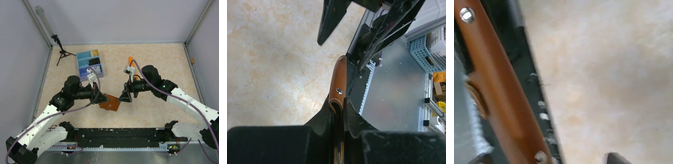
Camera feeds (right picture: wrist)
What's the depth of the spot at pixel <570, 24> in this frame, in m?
roughly 0.423 metres
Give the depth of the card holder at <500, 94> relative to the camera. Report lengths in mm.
roughly 141 millimetres
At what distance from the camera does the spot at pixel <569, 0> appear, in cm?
roughly 43.4 centimetres
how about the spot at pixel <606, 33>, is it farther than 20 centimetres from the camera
yes
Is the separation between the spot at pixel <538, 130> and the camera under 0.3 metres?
yes
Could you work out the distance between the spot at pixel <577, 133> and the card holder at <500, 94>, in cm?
roughly 24.7 centimetres
